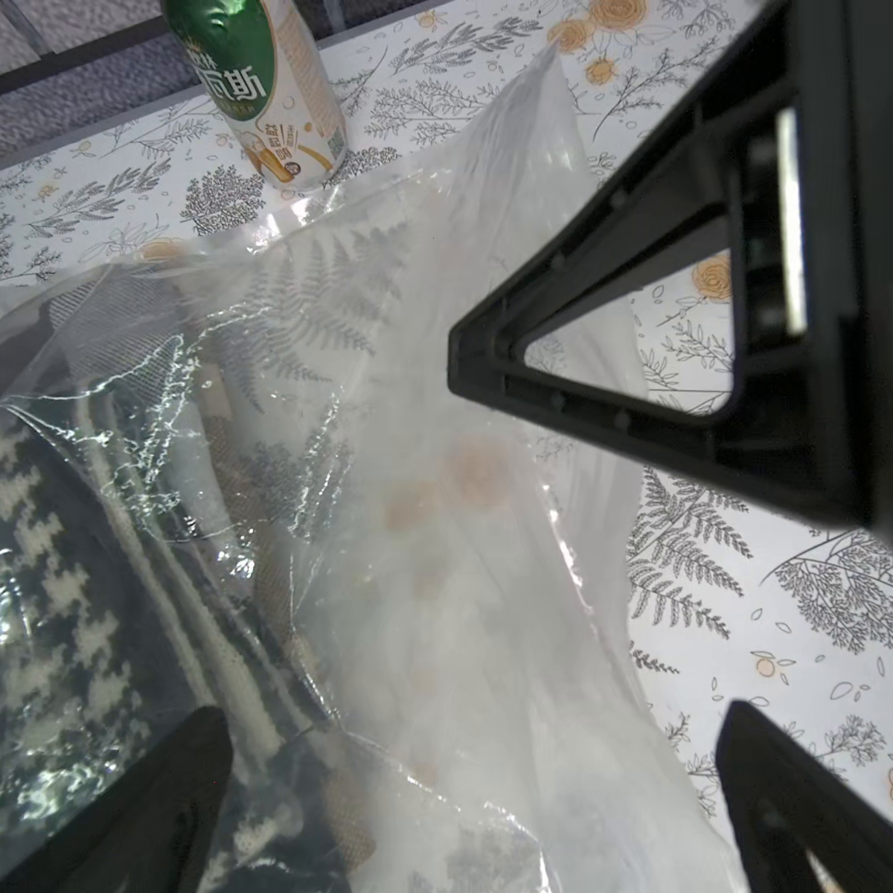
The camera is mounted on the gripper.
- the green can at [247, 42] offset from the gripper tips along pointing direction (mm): 235
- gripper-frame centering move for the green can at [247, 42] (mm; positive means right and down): [-105, -141]
